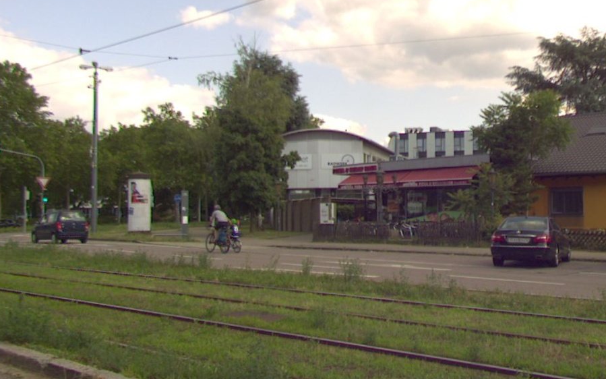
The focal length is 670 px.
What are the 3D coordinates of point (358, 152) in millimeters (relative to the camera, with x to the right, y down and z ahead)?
(5803, -3635, 68260)

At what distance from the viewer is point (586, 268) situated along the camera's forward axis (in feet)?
60.0

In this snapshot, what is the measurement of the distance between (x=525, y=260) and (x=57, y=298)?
1127cm

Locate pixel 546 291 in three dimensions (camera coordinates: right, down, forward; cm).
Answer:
(463, 191, 1227)

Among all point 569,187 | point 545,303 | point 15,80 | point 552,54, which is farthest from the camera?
point 15,80

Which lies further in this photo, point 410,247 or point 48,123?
point 48,123

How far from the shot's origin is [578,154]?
33.6 metres

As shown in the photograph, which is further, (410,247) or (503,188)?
(410,247)

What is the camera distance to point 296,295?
12.1 metres

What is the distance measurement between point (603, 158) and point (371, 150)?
137ft

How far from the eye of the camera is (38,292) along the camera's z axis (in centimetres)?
1406

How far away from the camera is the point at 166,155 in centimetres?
7119

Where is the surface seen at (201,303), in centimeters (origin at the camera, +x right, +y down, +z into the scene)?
(-158, 179, 1136)

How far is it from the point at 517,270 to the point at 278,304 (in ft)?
29.5

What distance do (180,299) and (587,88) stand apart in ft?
174

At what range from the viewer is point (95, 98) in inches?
1802

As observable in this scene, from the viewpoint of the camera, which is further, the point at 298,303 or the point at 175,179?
the point at 175,179

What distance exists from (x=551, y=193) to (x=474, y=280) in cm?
2049

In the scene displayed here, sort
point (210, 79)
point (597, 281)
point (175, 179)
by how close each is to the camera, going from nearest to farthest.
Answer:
point (597, 281), point (210, 79), point (175, 179)

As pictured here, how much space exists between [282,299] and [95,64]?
36.8 m

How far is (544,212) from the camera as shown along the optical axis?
33584mm

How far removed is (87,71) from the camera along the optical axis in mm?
46075

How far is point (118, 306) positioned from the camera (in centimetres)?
1148
